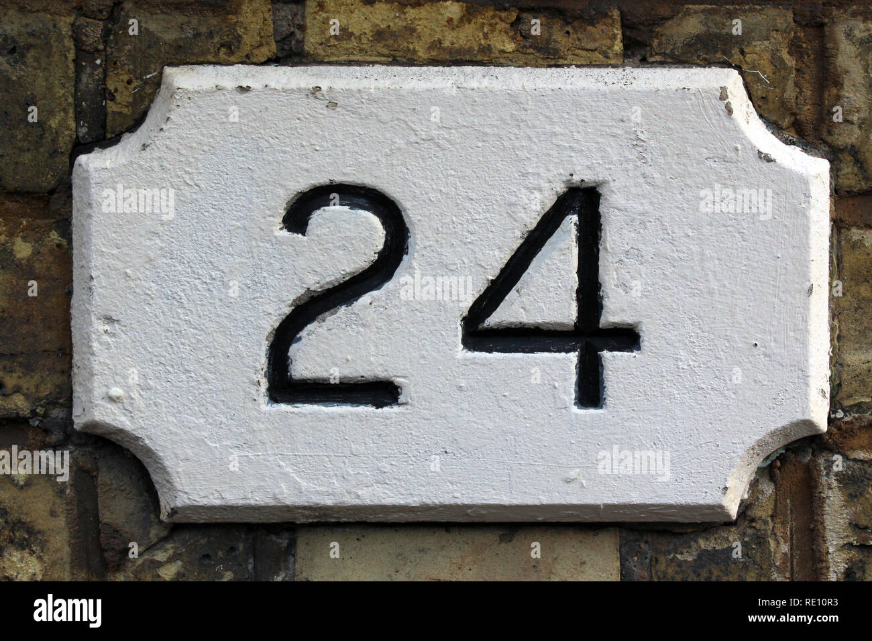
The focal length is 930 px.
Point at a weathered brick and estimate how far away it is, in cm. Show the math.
Position in the image: (456, 554)
Opposite edges: (296, 551), (618, 554)
Size in the image = sqrt((618 - 296)^2 + (554 - 551)^2) = 322 px
Real size ≈ 10.4 cm
Distance from the camera = focal length * real size / size in the image = 930 * 10.4 / 322 = 30.0 cm
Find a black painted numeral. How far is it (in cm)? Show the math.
Position in the image: (337, 298)
Opposite edges: (314, 403), (361, 186)
Size in the image = sqrt((361 - 314)^2 + (403 - 186)^2) = 222 px
Real size ≈ 6.9 cm
Distance from the camera = focal length * real size / size in the image = 930 * 6.9 / 222 = 28.9 cm
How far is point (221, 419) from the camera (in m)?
0.288
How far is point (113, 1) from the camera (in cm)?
29.7
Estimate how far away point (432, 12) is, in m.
0.300
